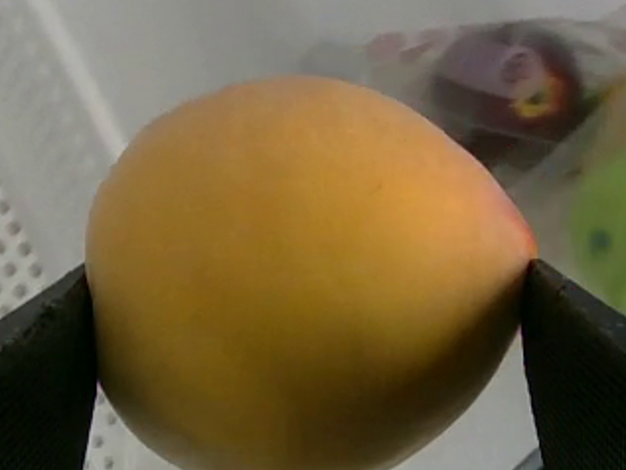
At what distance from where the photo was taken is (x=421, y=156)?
125 mm

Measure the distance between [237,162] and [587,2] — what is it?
571 millimetres

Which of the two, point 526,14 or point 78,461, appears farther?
point 526,14

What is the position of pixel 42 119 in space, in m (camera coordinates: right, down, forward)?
(-0.124, -0.054, 0.351)

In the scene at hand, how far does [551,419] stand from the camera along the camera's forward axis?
4.92 inches

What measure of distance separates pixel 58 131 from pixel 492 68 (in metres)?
0.212

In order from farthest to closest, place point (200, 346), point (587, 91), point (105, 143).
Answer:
point (587, 91), point (105, 143), point (200, 346)

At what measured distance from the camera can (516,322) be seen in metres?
0.136

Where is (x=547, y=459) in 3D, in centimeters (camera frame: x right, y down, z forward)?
(3.8, 3.6, 12.7)

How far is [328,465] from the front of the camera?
0.125 metres

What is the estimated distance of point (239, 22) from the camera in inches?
17.90

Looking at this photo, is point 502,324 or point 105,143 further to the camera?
point 105,143

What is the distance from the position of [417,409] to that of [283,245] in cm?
3.5

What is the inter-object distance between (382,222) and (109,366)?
51mm

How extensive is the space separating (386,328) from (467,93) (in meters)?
0.302

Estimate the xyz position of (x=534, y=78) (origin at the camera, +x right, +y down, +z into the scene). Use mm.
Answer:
(108, -78, 373)

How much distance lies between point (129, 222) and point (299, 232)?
0.091 ft

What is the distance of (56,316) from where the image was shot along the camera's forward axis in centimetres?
11.7

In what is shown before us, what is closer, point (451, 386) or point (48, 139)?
point (451, 386)

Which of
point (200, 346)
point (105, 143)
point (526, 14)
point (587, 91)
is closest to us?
point (200, 346)

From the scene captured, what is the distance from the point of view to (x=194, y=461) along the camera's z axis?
12.9 cm

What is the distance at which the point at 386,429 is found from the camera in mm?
124

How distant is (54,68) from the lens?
0.327 meters
